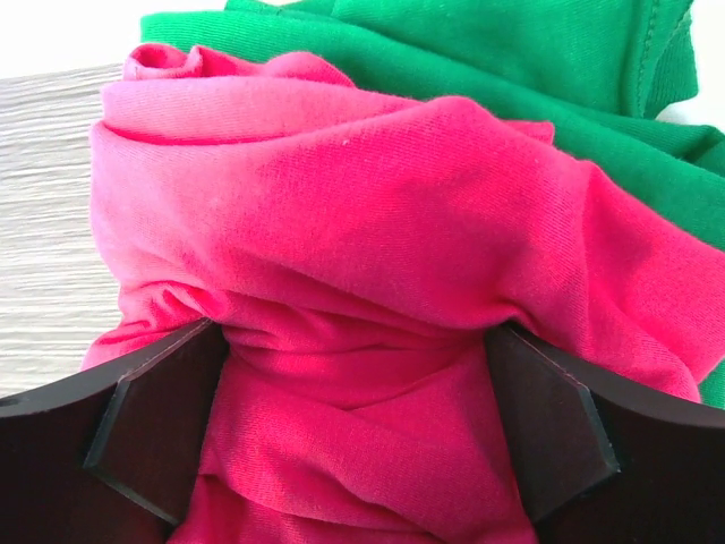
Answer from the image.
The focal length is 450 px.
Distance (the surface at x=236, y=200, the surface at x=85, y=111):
21.7 centimetres.
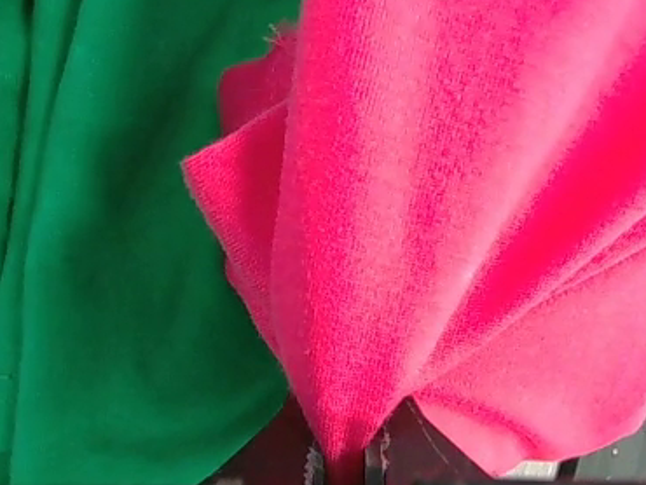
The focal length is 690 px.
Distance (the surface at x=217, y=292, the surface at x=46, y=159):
4.9 centimetres.
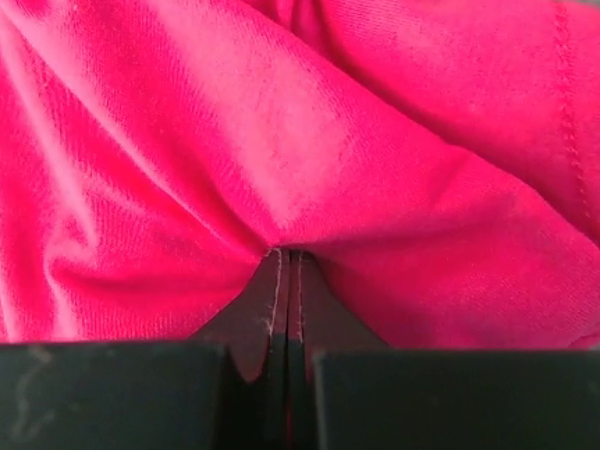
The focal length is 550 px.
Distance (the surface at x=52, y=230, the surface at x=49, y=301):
1.9 centimetres.
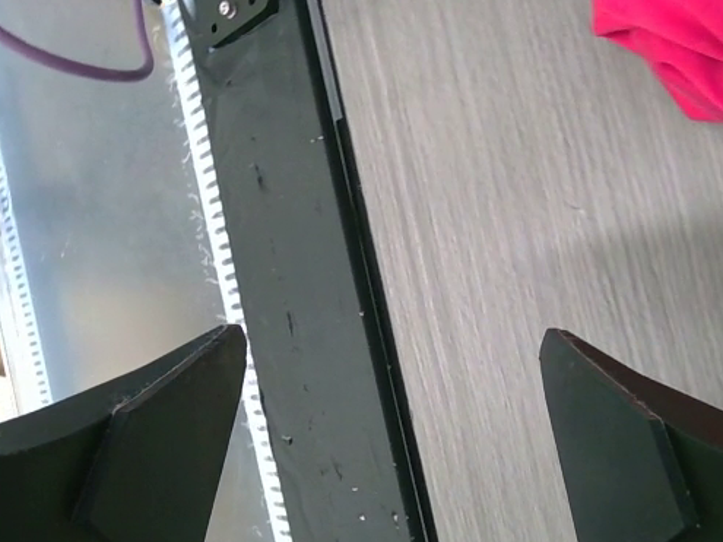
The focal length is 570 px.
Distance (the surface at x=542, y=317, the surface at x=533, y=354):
1.9 centimetres.
